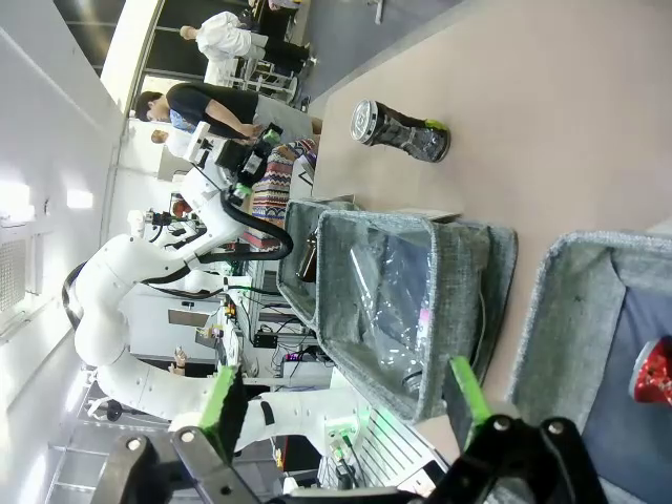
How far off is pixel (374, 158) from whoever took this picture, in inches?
About 27.1in.

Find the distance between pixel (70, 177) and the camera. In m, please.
About 3.120m.

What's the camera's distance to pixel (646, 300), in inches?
About 8.8in.

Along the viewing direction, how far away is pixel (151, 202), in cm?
About 498.9cm.

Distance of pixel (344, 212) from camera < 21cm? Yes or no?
No.

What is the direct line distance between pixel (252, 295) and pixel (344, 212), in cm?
About 182.4cm.

